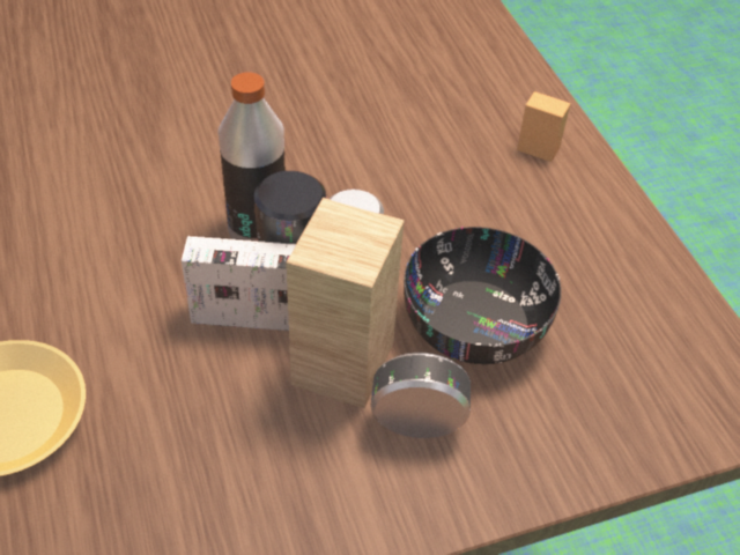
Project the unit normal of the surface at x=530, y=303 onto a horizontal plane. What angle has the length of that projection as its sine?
48°

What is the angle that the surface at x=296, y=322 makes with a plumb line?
0°

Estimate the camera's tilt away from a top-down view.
42°

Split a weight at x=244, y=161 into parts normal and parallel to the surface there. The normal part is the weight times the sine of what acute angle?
0°

